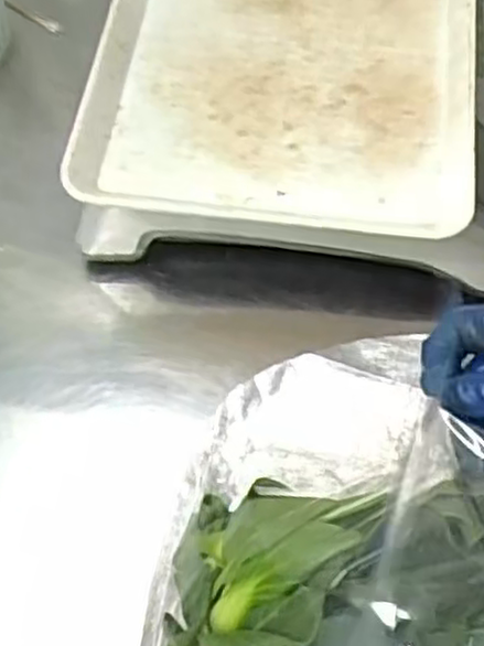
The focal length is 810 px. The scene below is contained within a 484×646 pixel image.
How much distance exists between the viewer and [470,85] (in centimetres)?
45.4

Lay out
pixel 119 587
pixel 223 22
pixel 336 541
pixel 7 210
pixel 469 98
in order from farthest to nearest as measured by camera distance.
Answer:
pixel 7 210 > pixel 223 22 > pixel 469 98 > pixel 119 587 > pixel 336 541

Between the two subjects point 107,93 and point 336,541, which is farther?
point 107,93

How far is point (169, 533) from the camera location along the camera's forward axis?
1.380ft

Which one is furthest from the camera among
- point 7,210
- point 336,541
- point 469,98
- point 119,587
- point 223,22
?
point 7,210

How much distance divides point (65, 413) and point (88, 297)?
82mm

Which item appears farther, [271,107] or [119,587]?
[271,107]

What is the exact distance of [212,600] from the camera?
13.02 inches

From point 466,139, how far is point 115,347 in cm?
22.9

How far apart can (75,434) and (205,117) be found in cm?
19.0

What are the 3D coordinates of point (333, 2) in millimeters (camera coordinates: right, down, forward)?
(56, -194, 508)

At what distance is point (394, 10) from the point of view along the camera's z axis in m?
0.50

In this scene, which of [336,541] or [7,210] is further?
[7,210]

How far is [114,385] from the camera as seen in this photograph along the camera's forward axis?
1.527ft

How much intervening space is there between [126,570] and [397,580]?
0.17 meters

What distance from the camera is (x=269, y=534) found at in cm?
33.2

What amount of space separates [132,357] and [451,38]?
0.853 feet

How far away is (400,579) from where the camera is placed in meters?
0.30

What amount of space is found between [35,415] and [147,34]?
22.7cm

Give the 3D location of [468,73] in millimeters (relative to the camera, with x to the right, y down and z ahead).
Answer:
(125, -137, 457)

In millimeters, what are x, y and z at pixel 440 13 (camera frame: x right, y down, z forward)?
(118, -182, 494)

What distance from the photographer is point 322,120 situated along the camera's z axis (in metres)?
0.46

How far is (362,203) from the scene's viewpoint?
1.413ft
